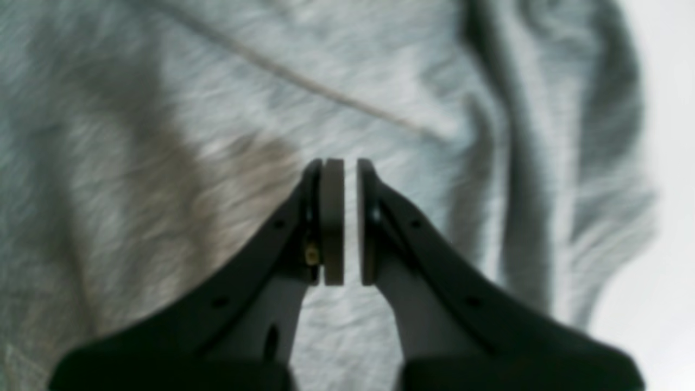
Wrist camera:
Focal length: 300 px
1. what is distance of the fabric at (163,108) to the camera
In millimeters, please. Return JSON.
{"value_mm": 159}
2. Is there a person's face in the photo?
No, there is no face in the photo.
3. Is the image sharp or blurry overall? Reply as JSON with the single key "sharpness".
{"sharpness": "blurry"}
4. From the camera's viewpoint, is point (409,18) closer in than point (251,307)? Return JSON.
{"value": false}
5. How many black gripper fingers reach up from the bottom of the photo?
There are two black gripper fingers.
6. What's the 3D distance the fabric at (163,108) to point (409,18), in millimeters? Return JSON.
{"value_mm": 144}
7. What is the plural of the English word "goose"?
The plural of "goose" is "geese".
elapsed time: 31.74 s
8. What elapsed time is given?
The elapsed time given is 31.74 s.
